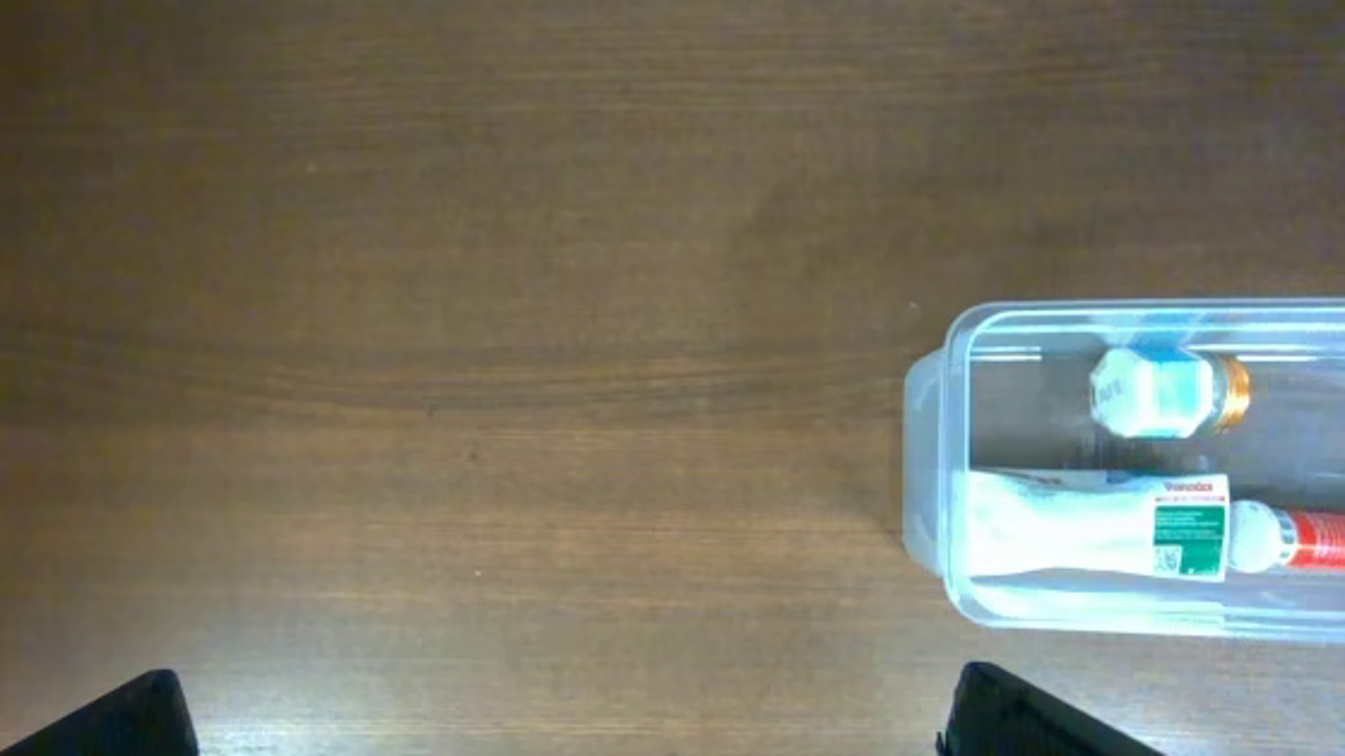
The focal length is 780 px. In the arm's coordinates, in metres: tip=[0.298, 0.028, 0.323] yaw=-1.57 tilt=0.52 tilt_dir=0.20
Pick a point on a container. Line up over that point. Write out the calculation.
Container: pixel (999, 408)
Going straight down, the gripper lands at: (643, 529)
Offset right in the picture ~ 0.188 m
Offset up in the picture ~ 0.068 m
Picture right, in the arm's axes = (cos(yaw), sin(yaw)) = (cos(-1.57), sin(-1.57)) = (0.001, -1.000)
Picture up, in the arm's axes = (-sin(yaw), cos(yaw)) = (1.000, 0.001)
Move = offset right * picture right + offset up * picture up = 0.188 * (0.001, -1.000) + 0.068 * (1.000, 0.001) = (0.068, -0.188) m
New position = tip + move = (0.298, 0.028) + (0.068, -0.188) = (0.366, -0.160) m
Length of the move = sqrt(0.068**2 + (-0.188)**2) = 0.200 m
Already lined up (within 0.02 m)? 0.200 >= 0.02, so no
